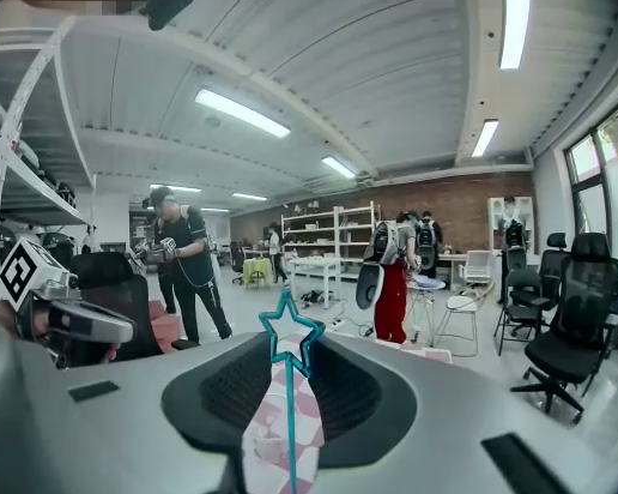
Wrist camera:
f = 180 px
Query: What is the distance between the camera and the surface at <307, 92>? Give it in feet. No need to be exact.
Result: 6
Query: Of the two, the surface at <292, 186> and the surface at <329, 118>, which is closest to the camera?
Result: surface at <329, 118>
Query: Can you tell how far the surface at <294, 242> is from the camera? Give it in feet. No need to be exact.
Result: 18
